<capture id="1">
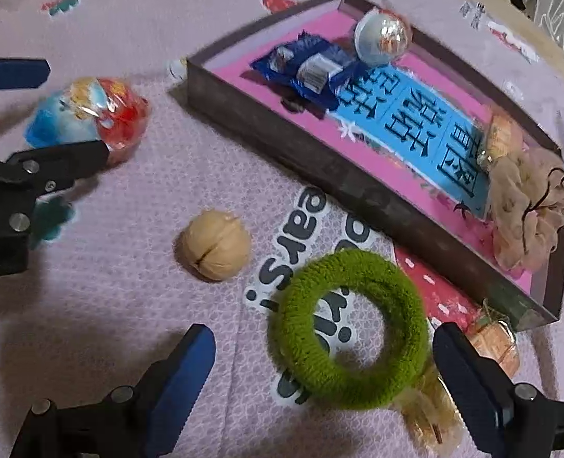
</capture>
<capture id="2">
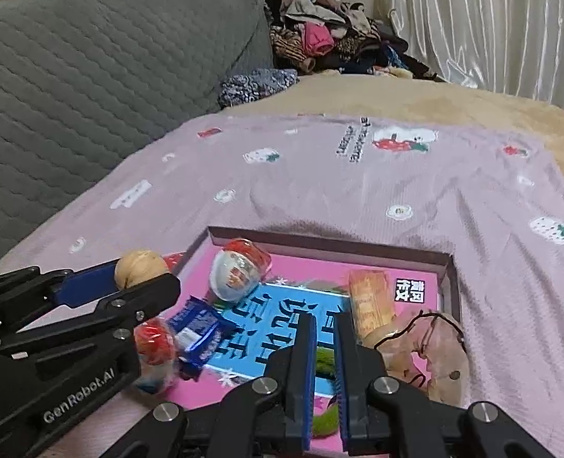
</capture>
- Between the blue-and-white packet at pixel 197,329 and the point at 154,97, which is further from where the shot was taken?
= point at 154,97
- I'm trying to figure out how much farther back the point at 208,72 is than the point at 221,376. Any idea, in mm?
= 831
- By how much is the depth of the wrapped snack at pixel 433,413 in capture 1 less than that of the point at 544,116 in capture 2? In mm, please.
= 704
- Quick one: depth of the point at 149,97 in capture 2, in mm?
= 877
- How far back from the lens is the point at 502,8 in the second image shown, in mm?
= 1475
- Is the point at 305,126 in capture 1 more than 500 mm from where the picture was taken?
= no
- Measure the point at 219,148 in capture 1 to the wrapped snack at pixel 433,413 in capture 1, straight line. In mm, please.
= 189
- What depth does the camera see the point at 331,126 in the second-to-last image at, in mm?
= 214
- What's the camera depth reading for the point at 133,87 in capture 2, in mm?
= 816
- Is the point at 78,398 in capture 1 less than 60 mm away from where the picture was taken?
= no
